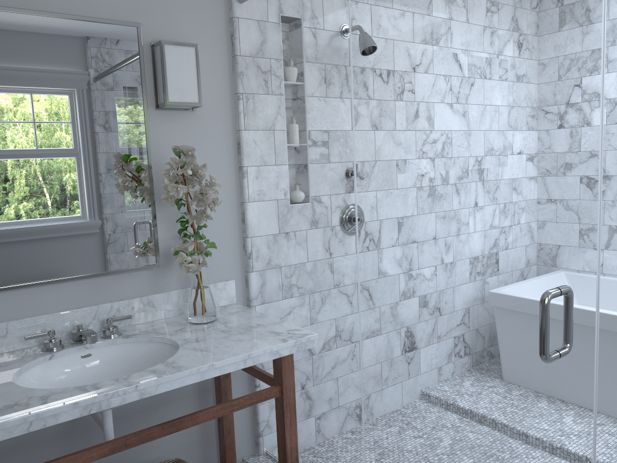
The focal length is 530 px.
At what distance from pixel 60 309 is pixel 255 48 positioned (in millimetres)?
4408

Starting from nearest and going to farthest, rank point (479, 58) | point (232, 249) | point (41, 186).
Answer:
point (41, 186)
point (232, 249)
point (479, 58)

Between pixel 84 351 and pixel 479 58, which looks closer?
pixel 84 351

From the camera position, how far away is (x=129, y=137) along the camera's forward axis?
2111mm

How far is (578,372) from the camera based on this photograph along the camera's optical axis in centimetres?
382

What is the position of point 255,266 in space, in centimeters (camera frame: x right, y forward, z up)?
(-25, 248, -16)

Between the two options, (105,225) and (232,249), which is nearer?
(105,225)

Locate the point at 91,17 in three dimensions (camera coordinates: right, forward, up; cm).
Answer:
(-81, 199, 80)

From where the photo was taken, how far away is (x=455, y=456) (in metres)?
3.48

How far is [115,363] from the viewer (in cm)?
200

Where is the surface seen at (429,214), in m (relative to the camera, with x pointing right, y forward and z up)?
(1.08, 4.77, 0.15)

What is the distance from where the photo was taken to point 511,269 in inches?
191

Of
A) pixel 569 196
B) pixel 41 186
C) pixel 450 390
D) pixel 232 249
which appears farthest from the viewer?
pixel 569 196

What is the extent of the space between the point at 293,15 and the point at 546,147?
2.94 metres

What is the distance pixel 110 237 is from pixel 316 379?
271 cm

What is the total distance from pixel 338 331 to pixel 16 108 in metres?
3.09

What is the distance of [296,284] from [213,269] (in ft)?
7.69

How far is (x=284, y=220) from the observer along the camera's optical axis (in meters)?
5.00

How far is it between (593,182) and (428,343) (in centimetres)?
222

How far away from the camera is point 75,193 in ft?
6.57

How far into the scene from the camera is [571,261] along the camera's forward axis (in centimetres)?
482

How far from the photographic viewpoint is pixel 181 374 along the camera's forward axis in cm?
165
